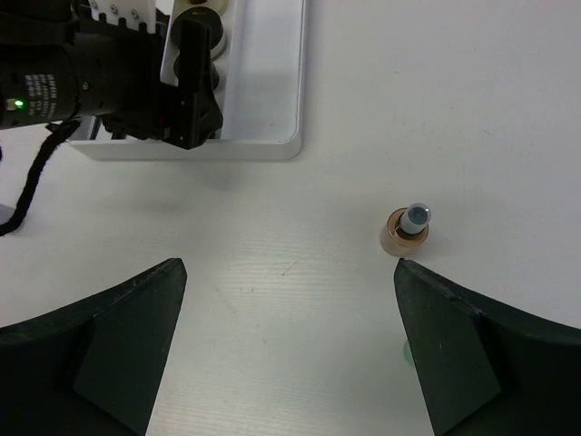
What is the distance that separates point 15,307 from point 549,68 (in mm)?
647

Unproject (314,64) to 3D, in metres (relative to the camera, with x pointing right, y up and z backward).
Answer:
(0.033, 0.183, -0.427)

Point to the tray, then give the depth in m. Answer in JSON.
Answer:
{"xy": [272, 92], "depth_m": 0.420}

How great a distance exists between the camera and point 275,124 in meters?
0.409

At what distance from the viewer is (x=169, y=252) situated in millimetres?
387

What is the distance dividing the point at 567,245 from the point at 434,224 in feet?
0.413

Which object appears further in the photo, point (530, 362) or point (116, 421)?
point (116, 421)

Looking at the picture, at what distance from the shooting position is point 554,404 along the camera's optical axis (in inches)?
2.36

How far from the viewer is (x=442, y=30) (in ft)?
1.376

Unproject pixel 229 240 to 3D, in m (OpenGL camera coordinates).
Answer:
(-0.062, -0.025, -0.383)

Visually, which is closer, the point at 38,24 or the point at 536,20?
the point at 38,24

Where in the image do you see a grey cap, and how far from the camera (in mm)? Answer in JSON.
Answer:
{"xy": [406, 228], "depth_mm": 289}

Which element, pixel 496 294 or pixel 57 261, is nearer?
pixel 496 294

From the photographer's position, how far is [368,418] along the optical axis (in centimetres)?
32.5

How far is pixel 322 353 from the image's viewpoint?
0.344 m

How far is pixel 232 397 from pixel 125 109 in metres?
0.277

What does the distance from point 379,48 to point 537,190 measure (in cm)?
23.4

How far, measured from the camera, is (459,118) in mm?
389

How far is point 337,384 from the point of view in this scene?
335mm
